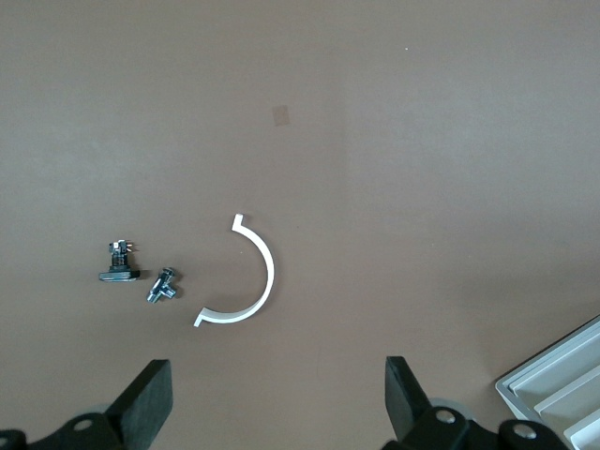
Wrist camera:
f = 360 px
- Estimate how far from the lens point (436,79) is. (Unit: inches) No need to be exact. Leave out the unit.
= 22
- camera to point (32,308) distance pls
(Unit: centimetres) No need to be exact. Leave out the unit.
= 60
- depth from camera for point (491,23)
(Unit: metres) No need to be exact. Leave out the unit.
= 0.54
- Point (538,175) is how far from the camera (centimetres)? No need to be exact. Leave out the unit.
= 57
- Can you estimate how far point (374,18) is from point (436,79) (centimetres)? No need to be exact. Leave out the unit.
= 13
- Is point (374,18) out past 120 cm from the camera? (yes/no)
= No
